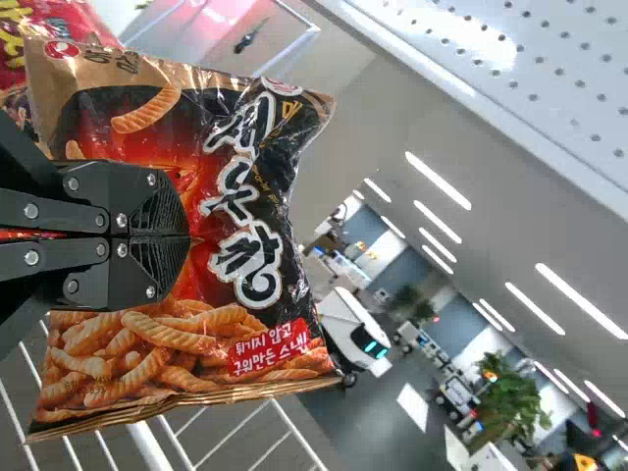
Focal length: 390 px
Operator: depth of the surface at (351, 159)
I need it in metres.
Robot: The surface at (351, 159) sits about 1.92 m away.
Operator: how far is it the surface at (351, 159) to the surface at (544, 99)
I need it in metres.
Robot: Around 1.68 m.
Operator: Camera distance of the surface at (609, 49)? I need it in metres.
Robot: About 0.26 m.
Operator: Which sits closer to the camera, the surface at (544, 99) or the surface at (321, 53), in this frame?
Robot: the surface at (544, 99)
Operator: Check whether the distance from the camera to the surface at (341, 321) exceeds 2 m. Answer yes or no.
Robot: yes
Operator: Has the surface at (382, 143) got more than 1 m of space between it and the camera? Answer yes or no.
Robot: yes
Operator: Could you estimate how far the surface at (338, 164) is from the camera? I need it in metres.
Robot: Looks like 1.87 m.
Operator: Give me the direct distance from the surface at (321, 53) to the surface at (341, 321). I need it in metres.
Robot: About 2.54 m, straight-line.
